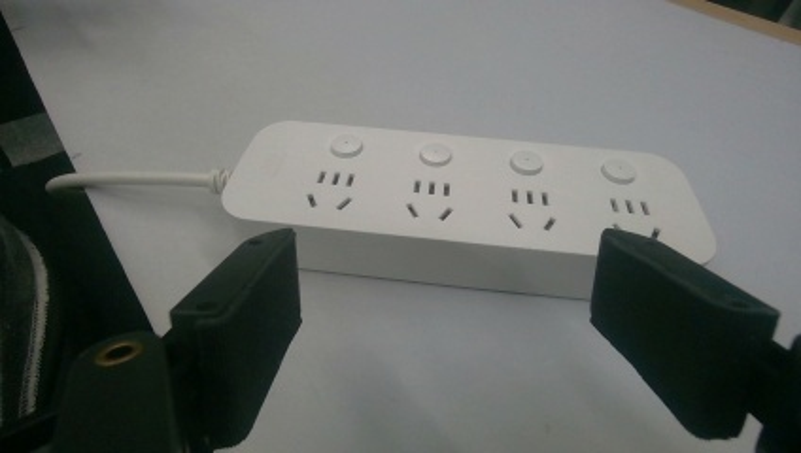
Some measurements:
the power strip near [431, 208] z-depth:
169mm
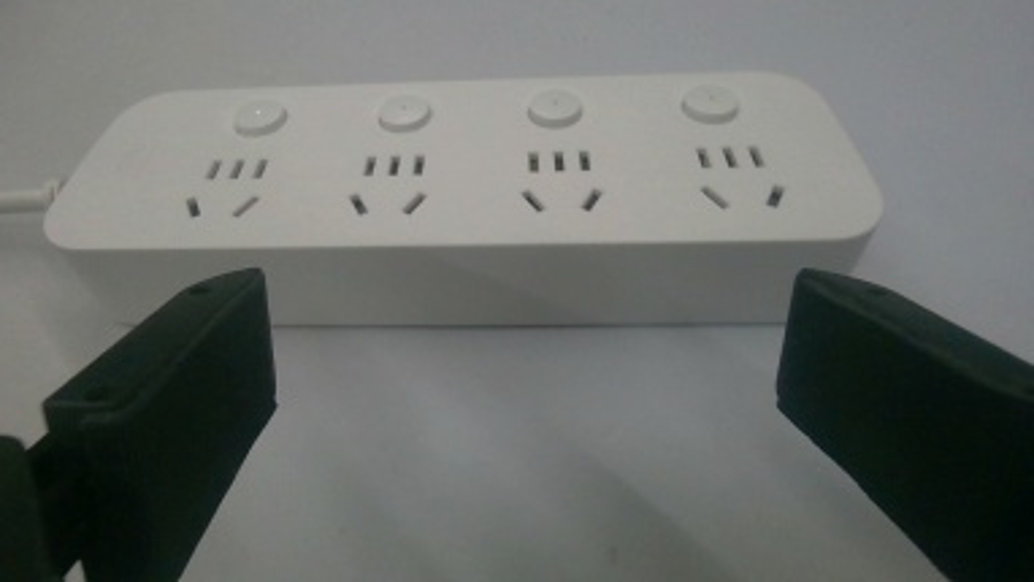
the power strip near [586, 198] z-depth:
138mm
